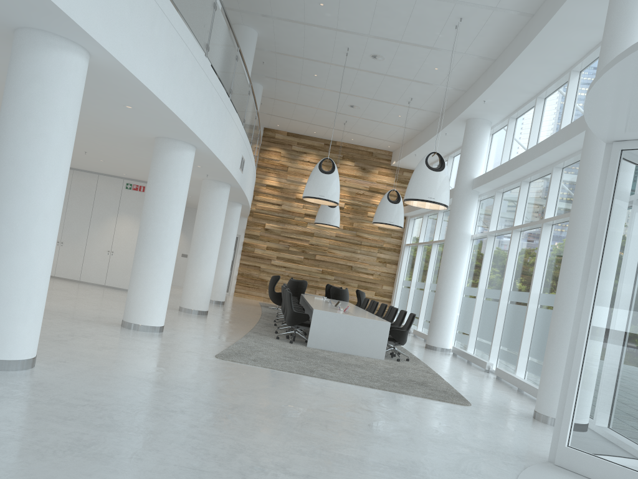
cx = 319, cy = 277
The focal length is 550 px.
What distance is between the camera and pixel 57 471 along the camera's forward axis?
317 centimetres

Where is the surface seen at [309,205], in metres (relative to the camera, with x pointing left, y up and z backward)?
(0.35, 2.84, -21.70)

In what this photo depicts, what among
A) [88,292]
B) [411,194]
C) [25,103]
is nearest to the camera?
[25,103]

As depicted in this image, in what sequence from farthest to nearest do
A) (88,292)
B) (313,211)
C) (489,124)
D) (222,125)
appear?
(313,211), (489,124), (88,292), (222,125)

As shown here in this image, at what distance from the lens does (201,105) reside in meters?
8.17

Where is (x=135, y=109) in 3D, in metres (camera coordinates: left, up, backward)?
(2.42, 2.22, -7.29)

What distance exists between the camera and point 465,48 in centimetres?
1181

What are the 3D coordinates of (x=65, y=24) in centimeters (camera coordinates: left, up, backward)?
(216, 217, -472)

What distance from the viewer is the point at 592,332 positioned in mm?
5189

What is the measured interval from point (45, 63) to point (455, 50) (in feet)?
30.6

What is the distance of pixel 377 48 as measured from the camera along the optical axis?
12.6 metres

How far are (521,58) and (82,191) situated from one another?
11.6m

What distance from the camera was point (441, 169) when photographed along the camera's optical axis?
10.4 metres

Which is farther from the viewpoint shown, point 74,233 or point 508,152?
point 74,233

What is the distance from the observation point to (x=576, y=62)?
10.3 meters

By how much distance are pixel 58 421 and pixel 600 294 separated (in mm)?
4761

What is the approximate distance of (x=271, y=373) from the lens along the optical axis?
23.7 ft

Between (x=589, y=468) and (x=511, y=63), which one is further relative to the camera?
(x=511, y=63)

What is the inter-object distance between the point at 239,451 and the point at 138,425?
0.83m

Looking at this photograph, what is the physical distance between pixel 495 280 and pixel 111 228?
1030 cm

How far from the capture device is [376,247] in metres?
21.8

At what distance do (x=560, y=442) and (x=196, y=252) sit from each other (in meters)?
9.24

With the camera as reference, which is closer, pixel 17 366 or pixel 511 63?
pixel 17 366
